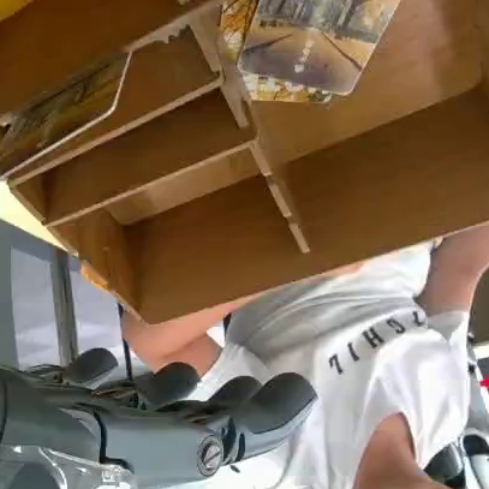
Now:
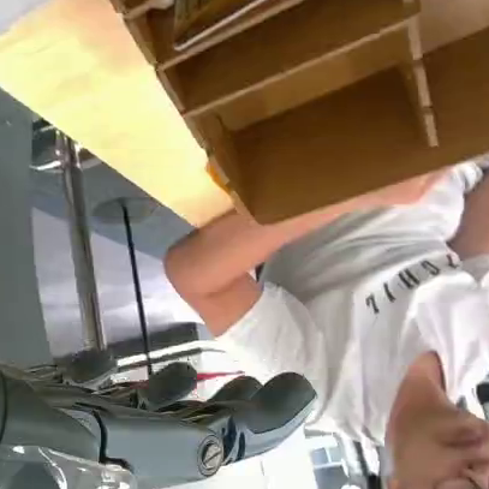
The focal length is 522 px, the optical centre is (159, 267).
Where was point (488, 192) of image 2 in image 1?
[454, 248]
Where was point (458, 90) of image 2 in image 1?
[331, 195]
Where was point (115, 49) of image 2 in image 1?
hidden
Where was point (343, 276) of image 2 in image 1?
[304, 336]
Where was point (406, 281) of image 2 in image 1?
[371, 340]
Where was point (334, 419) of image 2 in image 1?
[296, 485]
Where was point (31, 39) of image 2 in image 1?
out of view
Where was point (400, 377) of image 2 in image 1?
[365, 440]
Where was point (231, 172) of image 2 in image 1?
[117, 269]
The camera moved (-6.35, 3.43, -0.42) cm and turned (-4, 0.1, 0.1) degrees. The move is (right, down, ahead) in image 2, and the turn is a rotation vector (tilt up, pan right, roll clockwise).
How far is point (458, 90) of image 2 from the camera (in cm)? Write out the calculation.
Match in image 1: (331, 195)
Lens distortion: small
Without the rotation = (331, 195) rotated by (4, -0.1, -0.1) degrees = (332, 157)
Parallax in x = 332 - 458 = -126 px
Pixels from centre = 332 - 159 = 173 px
Depth = (focal length · move right - pixels from centre · move ahead) / parallax = (522 · (-6.35) - 173 · (-0.42)) / (-126) = (-3314.7 - (-72.66)) / (-126) = -3242.04 / (-126) = 25.7 cm
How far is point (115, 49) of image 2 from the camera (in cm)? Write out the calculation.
Match in image 1: hidden, so can't triangulate
Depth by eye ≈ 33.9 cm
